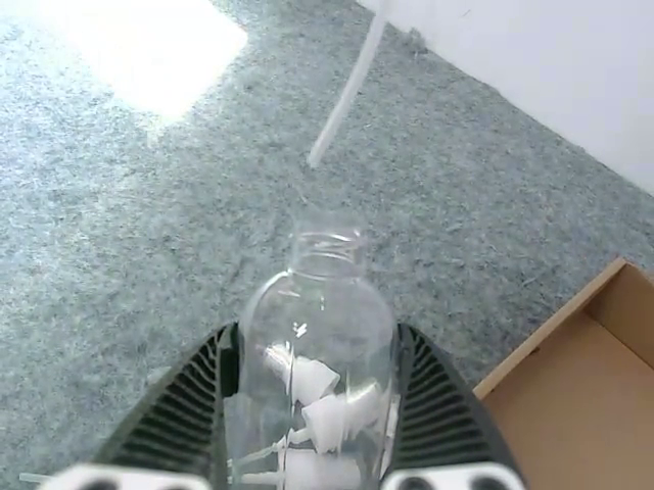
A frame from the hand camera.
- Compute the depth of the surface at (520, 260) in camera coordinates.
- 38.6 cm.
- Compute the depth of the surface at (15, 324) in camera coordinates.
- 28.8 cm.
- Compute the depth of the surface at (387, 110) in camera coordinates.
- 47.1 cm.
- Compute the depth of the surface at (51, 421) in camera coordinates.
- 25.9 cm.
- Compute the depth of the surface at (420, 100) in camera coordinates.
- 49.0 cm.
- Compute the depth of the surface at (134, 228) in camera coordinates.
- 34.0 cm.
